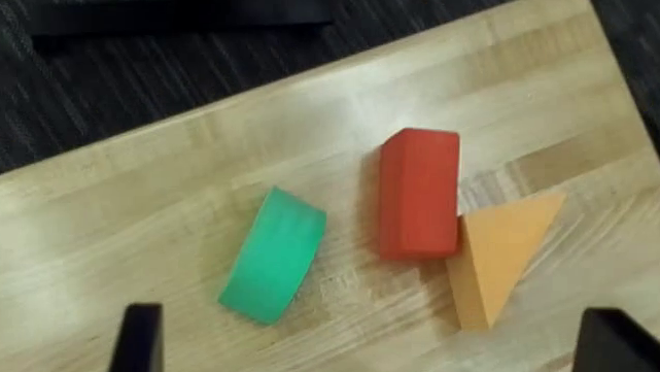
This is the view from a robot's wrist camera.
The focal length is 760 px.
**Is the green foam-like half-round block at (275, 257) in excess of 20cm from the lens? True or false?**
True.

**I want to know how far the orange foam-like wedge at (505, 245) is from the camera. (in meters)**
Roughly 0.478m.

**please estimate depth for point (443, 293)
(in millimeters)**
Roughly 501mm.

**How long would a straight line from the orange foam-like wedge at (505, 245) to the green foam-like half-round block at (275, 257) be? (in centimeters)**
Roughly 14.4cm.

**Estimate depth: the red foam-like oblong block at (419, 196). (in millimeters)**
Roughly 465mm.

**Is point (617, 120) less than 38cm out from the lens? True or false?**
False.

